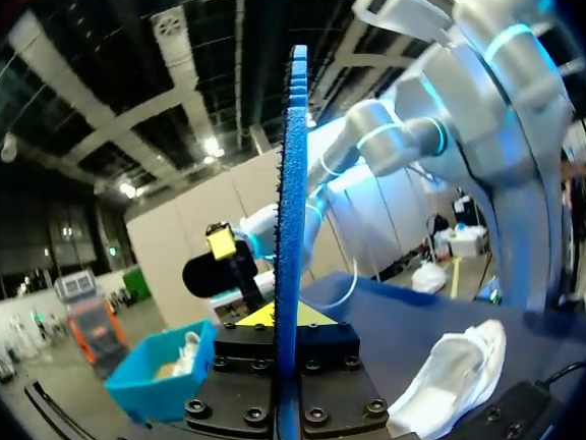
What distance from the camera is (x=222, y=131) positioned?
653.8 centimetres

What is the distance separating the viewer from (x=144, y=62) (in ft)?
9.31

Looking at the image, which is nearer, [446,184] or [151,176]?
[446,184]

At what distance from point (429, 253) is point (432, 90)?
234.9 centimetres

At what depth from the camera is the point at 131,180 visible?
614.6 centimetres

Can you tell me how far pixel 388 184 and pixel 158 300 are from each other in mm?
3247

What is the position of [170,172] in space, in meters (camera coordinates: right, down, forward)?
(-4.311, -1.673, 6.584)

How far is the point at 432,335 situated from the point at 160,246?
2692mm

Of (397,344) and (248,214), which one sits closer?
(397,344)

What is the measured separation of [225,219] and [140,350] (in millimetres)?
1854

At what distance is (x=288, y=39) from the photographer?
3.95 meters

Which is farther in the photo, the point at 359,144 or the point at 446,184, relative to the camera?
the point at 446,184

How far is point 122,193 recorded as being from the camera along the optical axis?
6.20 metres

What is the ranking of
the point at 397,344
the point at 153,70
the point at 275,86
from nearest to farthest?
the point at 397,344 → the point at 153,70 → the point at 275,86

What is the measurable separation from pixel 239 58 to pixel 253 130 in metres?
2.82

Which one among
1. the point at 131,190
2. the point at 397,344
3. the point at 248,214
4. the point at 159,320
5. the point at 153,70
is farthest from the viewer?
the point at 131,190

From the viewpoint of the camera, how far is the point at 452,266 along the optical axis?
181.4 centimetres

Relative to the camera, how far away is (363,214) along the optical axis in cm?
243.9

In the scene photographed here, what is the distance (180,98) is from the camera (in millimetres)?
4290

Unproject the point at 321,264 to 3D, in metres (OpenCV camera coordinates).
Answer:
(0.314, 0.477, 2.276)

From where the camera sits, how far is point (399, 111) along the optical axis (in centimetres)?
59.3

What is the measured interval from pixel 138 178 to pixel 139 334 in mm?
5491

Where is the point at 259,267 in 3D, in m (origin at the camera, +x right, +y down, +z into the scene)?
(-0.361, 0.520, 2.305)
